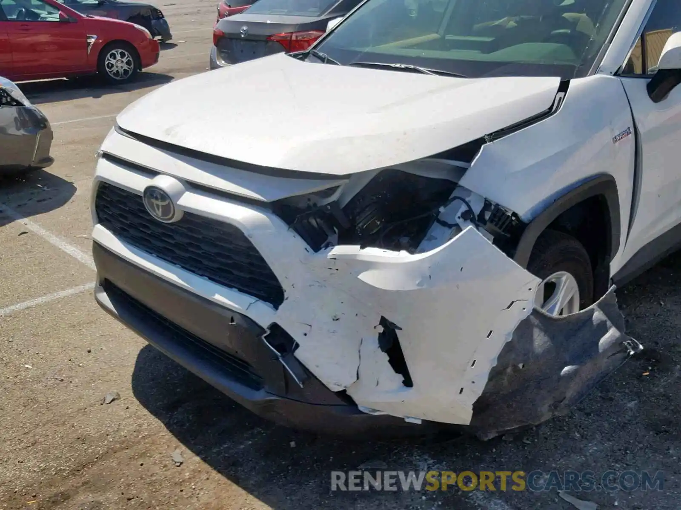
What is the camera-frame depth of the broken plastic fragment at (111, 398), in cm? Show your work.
Edges: (101, 403), (119, 393)
Physical size parallel to the image plane: about 9.9 cm
Apparent size = sqrt((119 - 101)^2 + (403 - 393)^2) = 21 px
Focal length: about 690 px
Distance = focal length * physical size / apparent size = 690 * 9.9 / 21 = 325.3 cm
